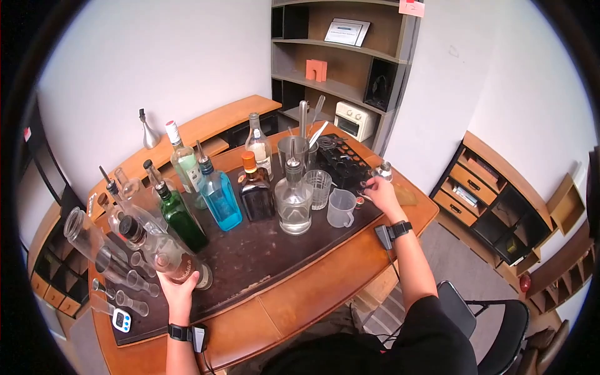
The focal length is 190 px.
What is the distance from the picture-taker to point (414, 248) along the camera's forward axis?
0.41 meters

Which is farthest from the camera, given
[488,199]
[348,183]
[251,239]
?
[488,199]

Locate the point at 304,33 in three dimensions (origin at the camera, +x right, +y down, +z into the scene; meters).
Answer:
(-0.052, -1.484, 1.305)

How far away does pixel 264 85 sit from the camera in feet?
5.41

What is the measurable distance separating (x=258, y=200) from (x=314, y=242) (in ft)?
0.61

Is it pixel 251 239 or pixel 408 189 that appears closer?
pixel 251 239

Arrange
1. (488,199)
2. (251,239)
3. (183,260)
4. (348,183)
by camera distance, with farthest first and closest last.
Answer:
(488,199)
(348,183)
(251,239)
(183,260)

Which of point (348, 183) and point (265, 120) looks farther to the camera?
point (265, 120)

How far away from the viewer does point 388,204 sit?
0.48 meters

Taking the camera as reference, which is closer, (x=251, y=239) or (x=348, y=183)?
(x=251, y=239)

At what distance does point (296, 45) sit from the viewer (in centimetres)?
136.0

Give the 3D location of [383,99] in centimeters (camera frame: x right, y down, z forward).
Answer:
(46.9, -60.0, 105.0)

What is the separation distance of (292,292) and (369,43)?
1.53 m

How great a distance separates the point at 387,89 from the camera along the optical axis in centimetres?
100.3

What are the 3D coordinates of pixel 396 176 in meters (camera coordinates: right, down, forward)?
(0.334, -0.072, 0.691)

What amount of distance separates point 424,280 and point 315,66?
5.164 feet

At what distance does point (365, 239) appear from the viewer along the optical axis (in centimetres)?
51.3

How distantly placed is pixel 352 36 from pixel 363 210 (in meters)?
1.28

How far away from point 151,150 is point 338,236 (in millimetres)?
1326

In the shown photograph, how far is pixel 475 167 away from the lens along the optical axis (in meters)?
0.99

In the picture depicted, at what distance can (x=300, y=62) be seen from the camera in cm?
144.4

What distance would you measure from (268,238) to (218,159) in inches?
15.99

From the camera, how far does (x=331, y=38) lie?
1130 millimetres
